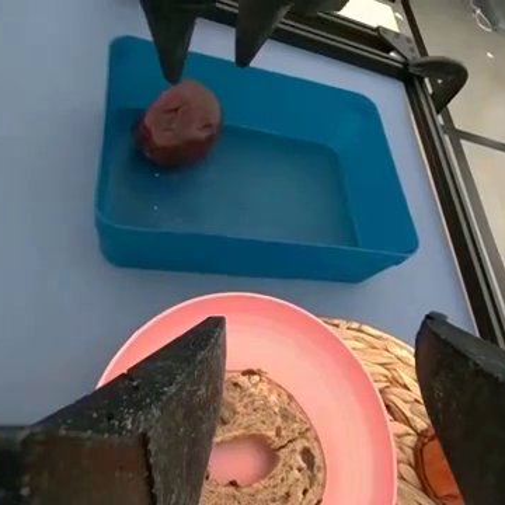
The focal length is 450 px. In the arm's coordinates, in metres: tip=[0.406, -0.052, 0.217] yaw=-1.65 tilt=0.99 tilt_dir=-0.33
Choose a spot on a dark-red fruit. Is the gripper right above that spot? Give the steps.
Dark-red fruit: pixel (178, 125)
Spot straight below the gripper: (165, 467)
Offset right in the picture ≈ -0.031 m, ignoring height (the point only appears right of the landing spot because of the viewpoint)
Offset up in the picture ≈ 0.239 m
Picture right, in the arm's axes = (cos(yaw), sin(yaw)) = (cos(-1.65), sin(-1.65)) = (-0.079, -0.997)
Picture up, in the arm's axes = (-sin(yaw), cos(yaw)) = (0.997, -0.079)
Move = offset right * picture right + offset up * picture up = -0.031 * (-0.079, -0.997) + 0.239 * (0.997, -0.079) = (0.241, 0.012) m
Target = tip + move = (0.406, -0.052) + (0.241, 0.012) = (0.647, -0.040) m
Distance to move = sqrt(0.241^2 + 0.012^2) = 0.241 m
Lined up (within 0.02 m)? 0.241 >= 0.02, so no
